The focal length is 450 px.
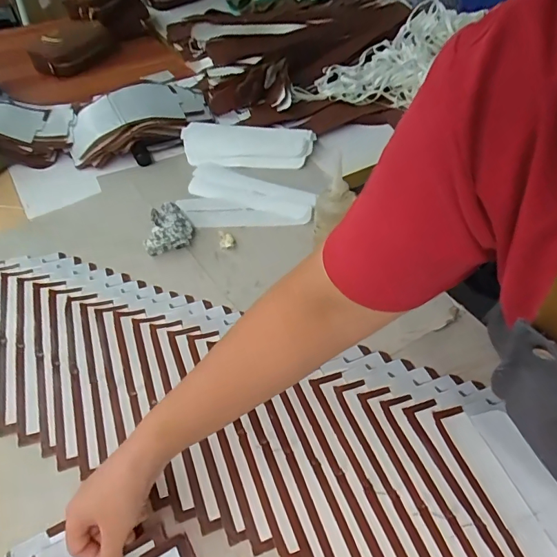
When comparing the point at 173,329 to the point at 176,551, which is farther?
the point at 173,329

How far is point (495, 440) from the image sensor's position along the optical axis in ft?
1.51

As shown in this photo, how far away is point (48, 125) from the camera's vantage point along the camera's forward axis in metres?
0.84

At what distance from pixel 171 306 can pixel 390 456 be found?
1.089ft

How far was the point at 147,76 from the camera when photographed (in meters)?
1.13

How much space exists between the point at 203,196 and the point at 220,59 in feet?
1.36

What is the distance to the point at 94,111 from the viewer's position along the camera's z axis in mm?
854

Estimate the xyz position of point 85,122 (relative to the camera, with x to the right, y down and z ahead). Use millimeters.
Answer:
(-365, -296, 853)

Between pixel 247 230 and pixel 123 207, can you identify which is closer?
pixel 247 230

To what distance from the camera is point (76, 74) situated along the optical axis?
104.1cm

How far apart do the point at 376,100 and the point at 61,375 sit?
754 mm

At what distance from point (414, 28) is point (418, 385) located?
0.81 meters

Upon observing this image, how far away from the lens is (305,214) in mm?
721

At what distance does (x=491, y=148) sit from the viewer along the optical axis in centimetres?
20.5

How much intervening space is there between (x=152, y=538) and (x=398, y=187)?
1.229 feet

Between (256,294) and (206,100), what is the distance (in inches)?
20.52

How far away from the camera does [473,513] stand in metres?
0.42

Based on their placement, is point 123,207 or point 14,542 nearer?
point 14,542

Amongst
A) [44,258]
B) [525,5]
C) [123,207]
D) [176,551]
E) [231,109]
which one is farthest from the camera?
[231,109]

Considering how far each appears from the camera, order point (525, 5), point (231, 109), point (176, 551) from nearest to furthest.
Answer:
point (525, 5) < point (176, 551) < point (231, 109)

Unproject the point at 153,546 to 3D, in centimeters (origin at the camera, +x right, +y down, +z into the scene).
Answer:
(-11.3, 24.3, 40.8)

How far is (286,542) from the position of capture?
1.351 feet

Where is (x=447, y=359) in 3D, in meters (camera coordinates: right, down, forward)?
(0.201, 0.096, 0.536)
